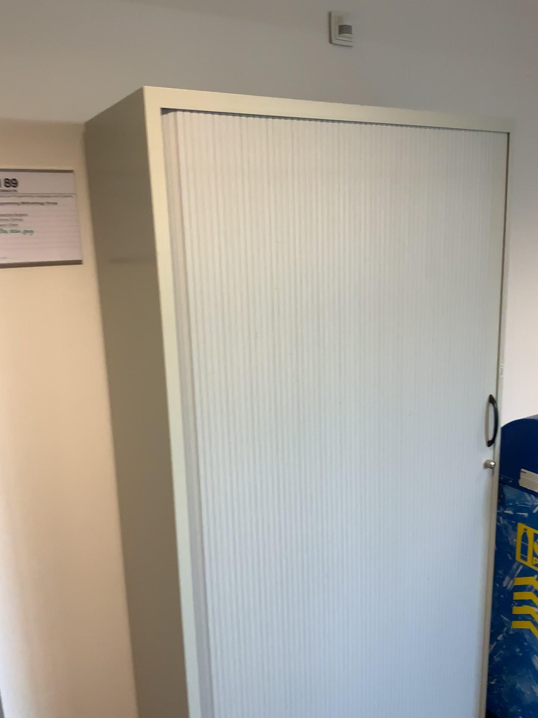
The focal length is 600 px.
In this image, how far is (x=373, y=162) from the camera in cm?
135

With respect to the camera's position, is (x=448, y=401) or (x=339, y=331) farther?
(x=448, y=401)

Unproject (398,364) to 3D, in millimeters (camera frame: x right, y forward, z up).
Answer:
(325, 1496, -34)

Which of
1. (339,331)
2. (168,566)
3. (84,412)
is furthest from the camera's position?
(84,412)

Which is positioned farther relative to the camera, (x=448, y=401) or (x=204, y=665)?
(x=448, y=401)

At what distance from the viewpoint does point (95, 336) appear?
152cm

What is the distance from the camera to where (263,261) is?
1253 millimetres

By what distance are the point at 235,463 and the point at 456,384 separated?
682mm

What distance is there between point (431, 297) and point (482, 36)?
113cm

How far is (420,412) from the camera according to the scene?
1.56 metres

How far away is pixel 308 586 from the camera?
146 centimetres

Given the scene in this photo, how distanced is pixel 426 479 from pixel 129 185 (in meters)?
1.07

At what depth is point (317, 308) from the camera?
4.41ft

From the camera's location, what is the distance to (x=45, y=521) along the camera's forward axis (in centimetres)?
151

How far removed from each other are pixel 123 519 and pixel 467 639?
1.12 m

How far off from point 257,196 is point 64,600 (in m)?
1.16

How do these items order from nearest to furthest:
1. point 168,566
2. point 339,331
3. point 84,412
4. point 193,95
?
point 193,95, point 168,566, point 339,331, point 84,412

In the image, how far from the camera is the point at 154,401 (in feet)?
4.12

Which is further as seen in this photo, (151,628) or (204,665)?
(151,628)

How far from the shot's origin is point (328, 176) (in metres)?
1.30

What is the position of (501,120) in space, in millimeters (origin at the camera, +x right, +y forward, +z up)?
(804, 2061, 792)

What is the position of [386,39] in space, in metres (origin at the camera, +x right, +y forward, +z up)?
(0.37, 1.85, 0.96)

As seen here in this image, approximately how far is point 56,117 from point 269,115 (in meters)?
0.53
